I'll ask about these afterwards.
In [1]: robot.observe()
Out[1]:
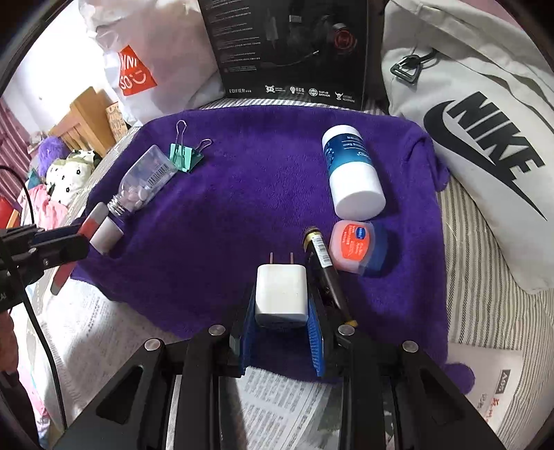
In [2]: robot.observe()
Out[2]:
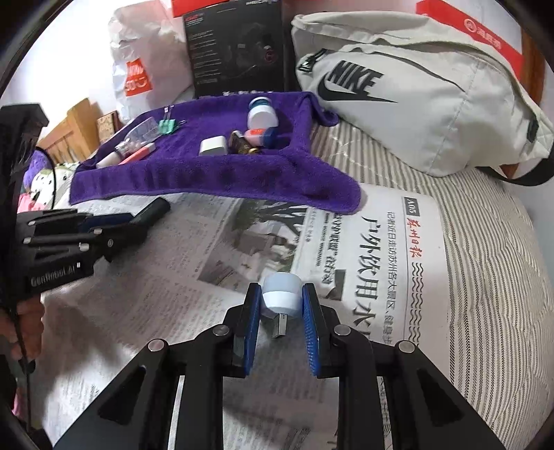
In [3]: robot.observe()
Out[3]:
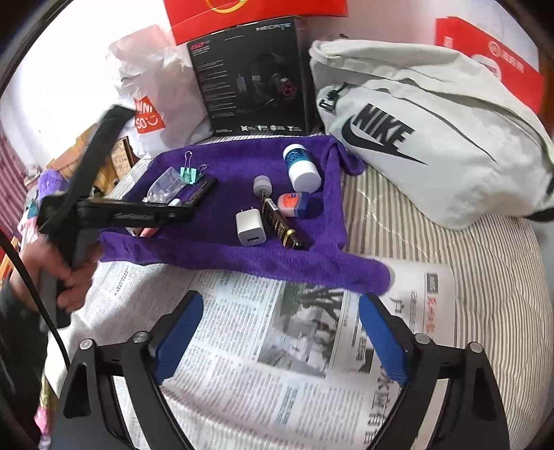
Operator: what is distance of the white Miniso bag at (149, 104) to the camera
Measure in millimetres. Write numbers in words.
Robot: Two hundred eighty-five millimetres.
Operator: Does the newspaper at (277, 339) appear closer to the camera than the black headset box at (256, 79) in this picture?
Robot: Yes.
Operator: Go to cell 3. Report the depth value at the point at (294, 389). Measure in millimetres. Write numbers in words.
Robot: One hundred forty millimetres.
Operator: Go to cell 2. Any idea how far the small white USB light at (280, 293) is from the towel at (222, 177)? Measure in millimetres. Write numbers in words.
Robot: One hundred twelve millimetres.
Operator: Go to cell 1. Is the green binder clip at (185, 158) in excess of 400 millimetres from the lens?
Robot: No.
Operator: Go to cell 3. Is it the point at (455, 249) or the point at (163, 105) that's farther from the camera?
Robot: The point at (163, 105).
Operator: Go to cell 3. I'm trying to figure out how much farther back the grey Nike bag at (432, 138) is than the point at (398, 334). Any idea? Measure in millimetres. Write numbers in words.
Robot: Ninety-three millimetres.
